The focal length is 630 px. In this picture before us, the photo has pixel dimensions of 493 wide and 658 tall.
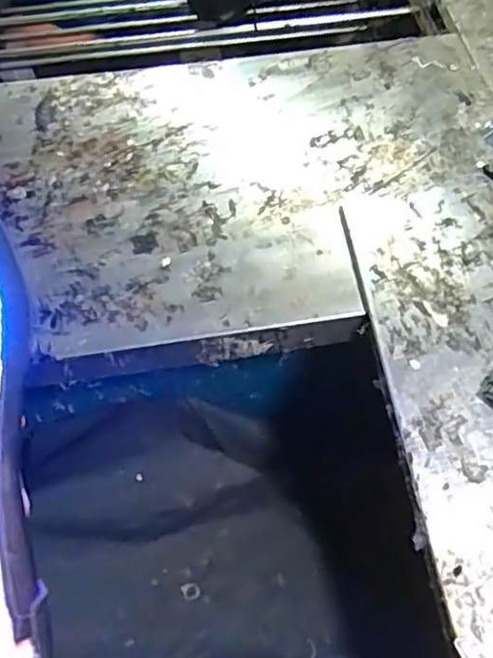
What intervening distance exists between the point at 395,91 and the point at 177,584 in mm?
465

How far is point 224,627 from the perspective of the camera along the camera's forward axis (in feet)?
1.705

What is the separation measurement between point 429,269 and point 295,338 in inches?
4.35

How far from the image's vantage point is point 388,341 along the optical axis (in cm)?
43.0

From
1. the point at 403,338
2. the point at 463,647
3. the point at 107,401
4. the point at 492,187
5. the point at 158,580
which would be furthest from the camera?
the point at 107,401

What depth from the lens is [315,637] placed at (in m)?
0.524

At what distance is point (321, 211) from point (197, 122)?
0.493 feet

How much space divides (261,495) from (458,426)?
0.856 feet

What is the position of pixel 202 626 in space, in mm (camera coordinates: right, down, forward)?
(-33, 225, 520)

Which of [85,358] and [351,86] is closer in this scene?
[85,358]

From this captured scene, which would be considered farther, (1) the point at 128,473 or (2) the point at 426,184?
(1) the point at 128,473

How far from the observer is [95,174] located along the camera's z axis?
1.721 feet

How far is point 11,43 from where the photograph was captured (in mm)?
721

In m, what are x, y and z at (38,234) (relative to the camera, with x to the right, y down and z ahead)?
(-0.164, -0.077, 0.502)

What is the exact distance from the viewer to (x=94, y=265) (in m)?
0.481

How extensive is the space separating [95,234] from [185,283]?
9.0cm

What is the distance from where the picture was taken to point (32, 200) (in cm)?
51.9

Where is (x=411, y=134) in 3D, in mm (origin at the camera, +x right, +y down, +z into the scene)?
(145, -171, 524)

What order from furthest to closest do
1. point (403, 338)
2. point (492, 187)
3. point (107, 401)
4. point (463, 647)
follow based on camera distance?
point (107, 401) > point (492, 187) > point (403, 338) > point (463, 647)

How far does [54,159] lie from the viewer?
53.4cm

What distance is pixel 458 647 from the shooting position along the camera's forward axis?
35.0 cm

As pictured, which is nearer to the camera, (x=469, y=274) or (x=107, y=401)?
(x=469, y=274)

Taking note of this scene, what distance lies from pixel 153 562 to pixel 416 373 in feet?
0.909
